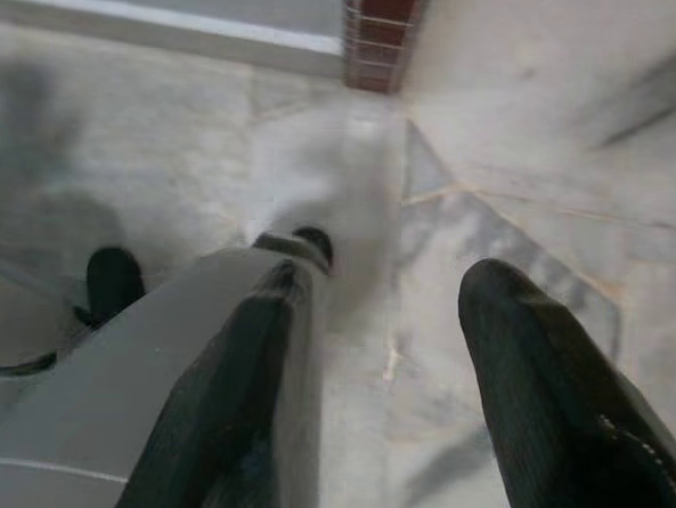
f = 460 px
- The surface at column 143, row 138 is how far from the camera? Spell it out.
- sixty-four centimetres
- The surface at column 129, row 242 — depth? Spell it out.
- sixty-five centimetres
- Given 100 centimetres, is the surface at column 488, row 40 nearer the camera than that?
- yes
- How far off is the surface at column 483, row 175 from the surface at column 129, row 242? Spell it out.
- fifty centimetres
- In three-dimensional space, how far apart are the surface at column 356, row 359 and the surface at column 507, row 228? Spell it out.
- twenty-eight centimetres
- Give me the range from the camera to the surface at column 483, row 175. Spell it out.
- sixty-three centimetres
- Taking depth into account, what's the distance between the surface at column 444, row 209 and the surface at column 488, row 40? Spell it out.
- twenty-three centimetres
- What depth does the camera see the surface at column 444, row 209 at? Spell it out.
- sixty-four centimetres
